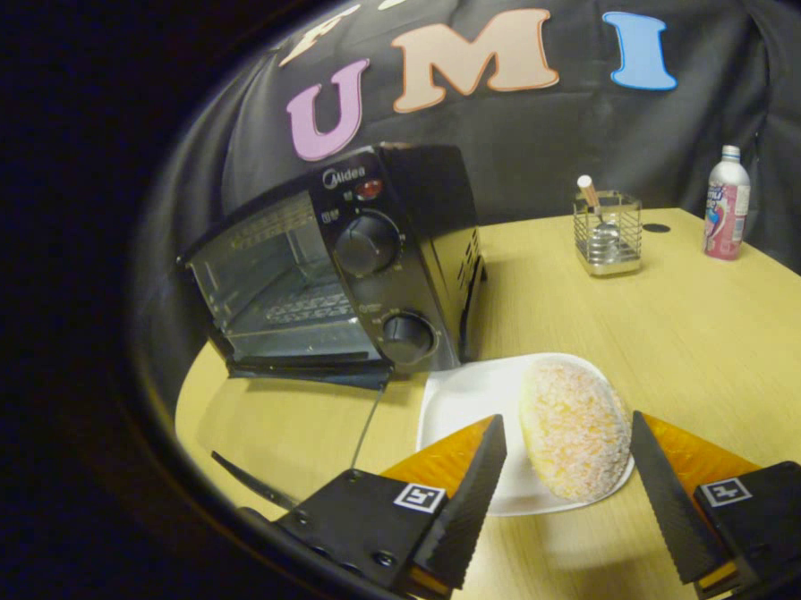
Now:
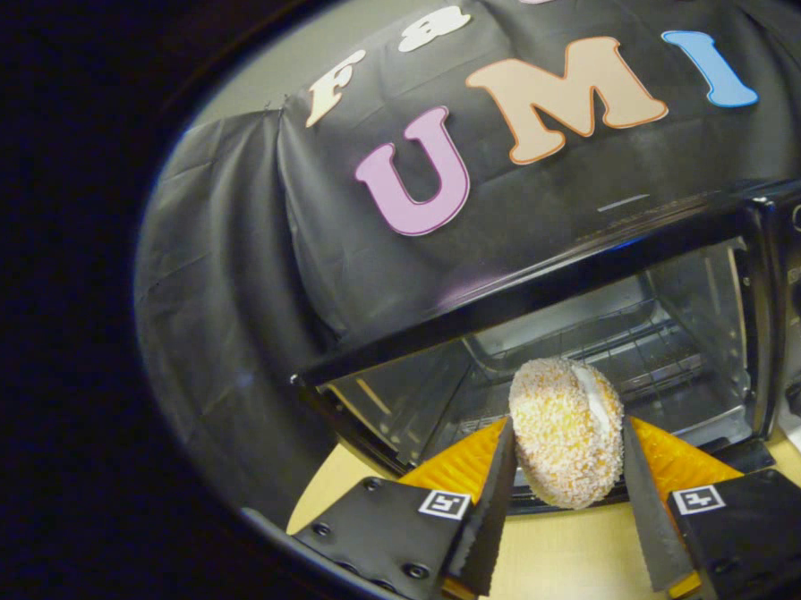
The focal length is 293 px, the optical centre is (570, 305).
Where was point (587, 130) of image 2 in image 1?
[468, 90]
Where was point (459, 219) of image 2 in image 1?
[345, 151]
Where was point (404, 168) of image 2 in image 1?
[320, 105]
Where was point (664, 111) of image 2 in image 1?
[553, 80]
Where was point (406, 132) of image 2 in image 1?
[333, 77]
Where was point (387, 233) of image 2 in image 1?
[291, 157]
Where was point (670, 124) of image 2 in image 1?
[556, 93]
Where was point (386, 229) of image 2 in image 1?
[292, 153]
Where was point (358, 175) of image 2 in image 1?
[288, 108]
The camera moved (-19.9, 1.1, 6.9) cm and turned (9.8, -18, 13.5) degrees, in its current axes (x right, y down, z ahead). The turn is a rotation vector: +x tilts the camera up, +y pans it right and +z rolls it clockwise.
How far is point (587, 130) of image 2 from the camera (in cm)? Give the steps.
Same point in image 1: (468, 90)
Lens distortion: too large to triangulate
Depth by eye ≈ 48.8 cm
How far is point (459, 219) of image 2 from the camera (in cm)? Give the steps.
Same point in image 1: (345, 151)
Lens distortion: too large to triangulate
Depth by eye ≈ 56.8 cm
